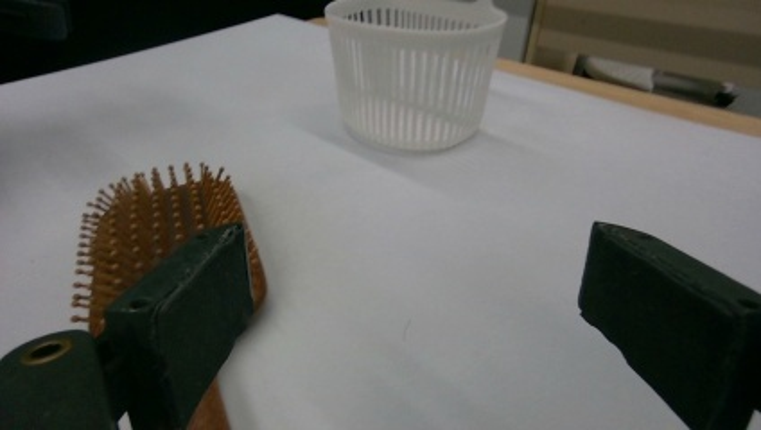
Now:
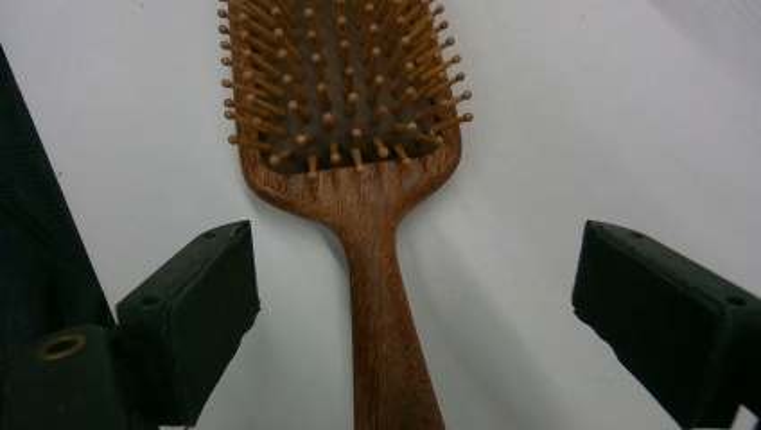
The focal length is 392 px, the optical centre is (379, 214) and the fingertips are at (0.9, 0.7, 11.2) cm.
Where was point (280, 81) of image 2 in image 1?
[131, 270]
